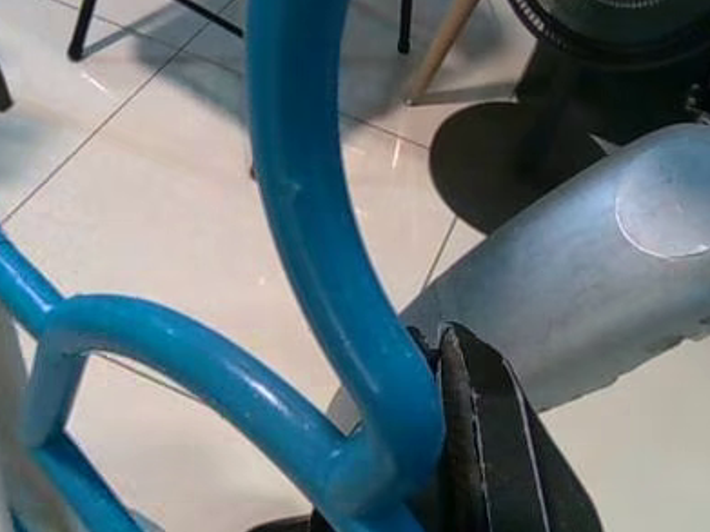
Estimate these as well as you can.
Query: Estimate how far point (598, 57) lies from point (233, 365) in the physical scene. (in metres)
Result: 0.895
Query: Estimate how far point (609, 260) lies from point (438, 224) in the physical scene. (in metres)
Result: 0.739
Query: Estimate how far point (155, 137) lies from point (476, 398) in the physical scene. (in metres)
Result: 0.991
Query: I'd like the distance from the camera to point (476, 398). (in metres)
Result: 0.084
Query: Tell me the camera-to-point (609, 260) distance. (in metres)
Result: 0.277
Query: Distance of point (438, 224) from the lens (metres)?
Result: 1.013
